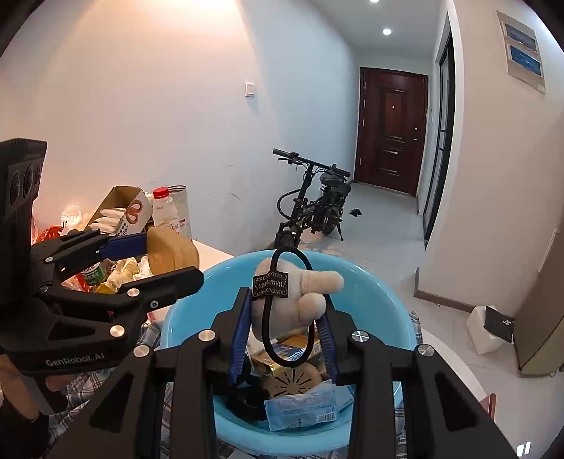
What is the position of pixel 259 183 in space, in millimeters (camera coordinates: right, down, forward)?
(-159, -324, 1555)

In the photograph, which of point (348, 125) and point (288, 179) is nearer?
point (288, 179)

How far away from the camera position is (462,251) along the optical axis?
1.066 meters

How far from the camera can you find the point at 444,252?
1.149 m

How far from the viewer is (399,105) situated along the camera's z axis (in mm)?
2894

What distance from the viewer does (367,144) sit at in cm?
346.6

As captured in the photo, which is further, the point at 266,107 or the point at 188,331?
the point at 266,107

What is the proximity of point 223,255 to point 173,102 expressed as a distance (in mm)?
763

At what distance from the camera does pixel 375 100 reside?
10.085ft

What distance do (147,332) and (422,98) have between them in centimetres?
411.0

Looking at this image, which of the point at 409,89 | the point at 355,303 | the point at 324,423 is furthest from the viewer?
the point at 409,89

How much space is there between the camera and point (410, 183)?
3.317 meters

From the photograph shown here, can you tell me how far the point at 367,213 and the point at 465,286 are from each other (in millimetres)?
1710

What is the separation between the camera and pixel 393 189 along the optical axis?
11.541ft

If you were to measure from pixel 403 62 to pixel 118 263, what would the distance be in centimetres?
421.8

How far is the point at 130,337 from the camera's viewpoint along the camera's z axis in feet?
0.236

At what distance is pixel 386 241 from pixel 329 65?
2026mm

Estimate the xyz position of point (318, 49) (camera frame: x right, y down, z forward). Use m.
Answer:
(0.365, -1.807, 1.684)

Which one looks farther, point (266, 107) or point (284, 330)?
point (266, 107)

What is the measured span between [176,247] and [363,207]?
2.979 meters

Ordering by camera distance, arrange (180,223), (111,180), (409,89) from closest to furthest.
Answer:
1. (180,223)
2. (111,180)
3. (409,89)

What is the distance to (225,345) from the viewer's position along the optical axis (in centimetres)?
6.9

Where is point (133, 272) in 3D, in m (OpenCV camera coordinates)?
(-0.343, 0.097, 0.425)
